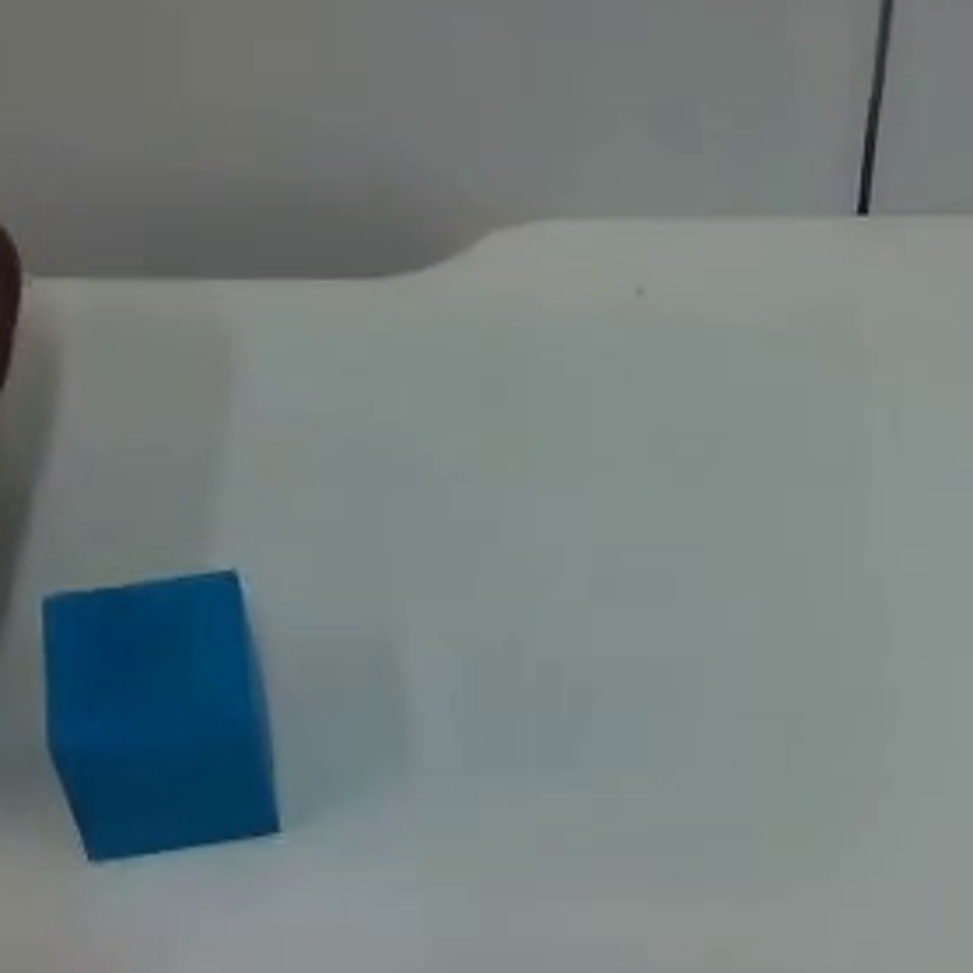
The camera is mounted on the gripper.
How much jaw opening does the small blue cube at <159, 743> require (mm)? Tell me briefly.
About 52 millimetres, judging by the image.

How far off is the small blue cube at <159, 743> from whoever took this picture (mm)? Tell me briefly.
Somewhere near 508 millimetres.

